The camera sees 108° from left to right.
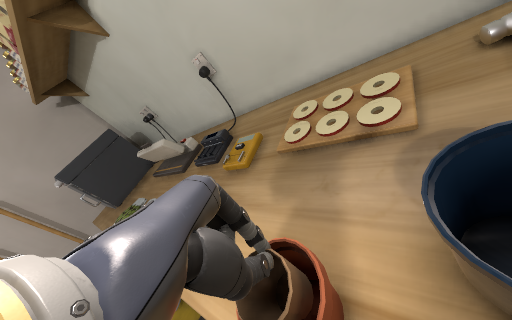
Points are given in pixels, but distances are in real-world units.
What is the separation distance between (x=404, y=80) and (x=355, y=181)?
21.8cm

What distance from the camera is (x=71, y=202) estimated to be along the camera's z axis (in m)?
1.240

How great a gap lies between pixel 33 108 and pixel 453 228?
6.183 ft

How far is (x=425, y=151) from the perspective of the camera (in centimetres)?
25.4

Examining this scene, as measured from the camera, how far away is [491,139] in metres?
0.133

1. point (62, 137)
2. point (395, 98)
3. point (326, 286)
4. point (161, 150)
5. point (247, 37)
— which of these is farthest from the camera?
point (62, 137)

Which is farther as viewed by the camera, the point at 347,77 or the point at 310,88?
the point at 310,88

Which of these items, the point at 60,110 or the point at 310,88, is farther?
the point at 60,110

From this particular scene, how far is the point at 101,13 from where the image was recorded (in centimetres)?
67.3

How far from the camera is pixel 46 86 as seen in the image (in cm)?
101.8

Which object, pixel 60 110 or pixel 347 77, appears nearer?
pixel 347 77

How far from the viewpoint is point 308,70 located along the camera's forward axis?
55.9cm

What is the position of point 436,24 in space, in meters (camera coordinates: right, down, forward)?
(0.370, -0.278, 0.388)

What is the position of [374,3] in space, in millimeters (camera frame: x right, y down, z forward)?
(249, -329, 397)

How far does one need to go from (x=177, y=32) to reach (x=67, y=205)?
1.343 metres

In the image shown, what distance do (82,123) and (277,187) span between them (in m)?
1.604

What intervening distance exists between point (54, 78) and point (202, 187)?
145.0 centimetres

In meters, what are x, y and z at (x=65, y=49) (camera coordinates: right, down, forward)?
(-0.883, -0.512, 0.875)

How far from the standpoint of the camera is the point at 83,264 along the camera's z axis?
0.199ft

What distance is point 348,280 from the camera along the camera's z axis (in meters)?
0.215

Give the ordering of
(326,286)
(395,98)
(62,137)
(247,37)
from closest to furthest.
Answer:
(326,286) < (395,98) < (247,37) < (62,137)

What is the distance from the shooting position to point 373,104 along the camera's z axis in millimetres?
340

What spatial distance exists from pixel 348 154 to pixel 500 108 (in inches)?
7.02
